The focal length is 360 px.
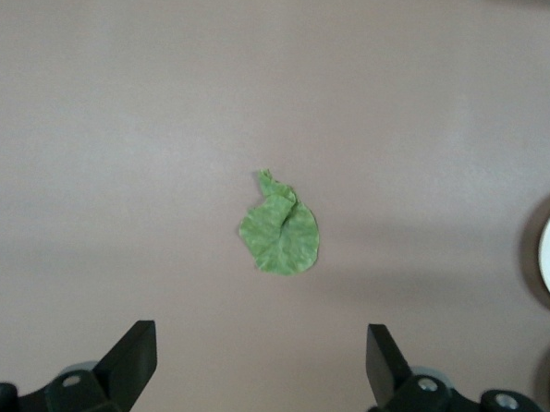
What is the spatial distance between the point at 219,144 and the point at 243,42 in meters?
0.147

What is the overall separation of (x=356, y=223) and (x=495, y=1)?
367 mm

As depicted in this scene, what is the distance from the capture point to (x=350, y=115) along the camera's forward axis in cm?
50.0

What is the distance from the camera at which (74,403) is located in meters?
0.096

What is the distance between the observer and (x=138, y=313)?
0.517 metres

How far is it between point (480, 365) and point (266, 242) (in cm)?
36.0

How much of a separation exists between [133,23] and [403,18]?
377mm

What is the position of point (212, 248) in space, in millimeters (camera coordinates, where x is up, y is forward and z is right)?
(-61, 511, -89)

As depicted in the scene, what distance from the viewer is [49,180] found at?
511 millimetres

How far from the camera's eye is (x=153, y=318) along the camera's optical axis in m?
0.517

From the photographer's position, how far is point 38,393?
0.361ft

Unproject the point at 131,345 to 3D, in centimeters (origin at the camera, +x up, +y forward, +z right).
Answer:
(-5.0, 13.0, -5.2)

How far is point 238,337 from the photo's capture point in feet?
1.691

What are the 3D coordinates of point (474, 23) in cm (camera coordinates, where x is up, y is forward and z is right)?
(25.7, 49.2, 28.1)

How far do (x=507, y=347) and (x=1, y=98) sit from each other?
0.806 meters

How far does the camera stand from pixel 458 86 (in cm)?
49.6

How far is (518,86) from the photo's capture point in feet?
1.621

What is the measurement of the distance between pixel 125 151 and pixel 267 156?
0.200 m
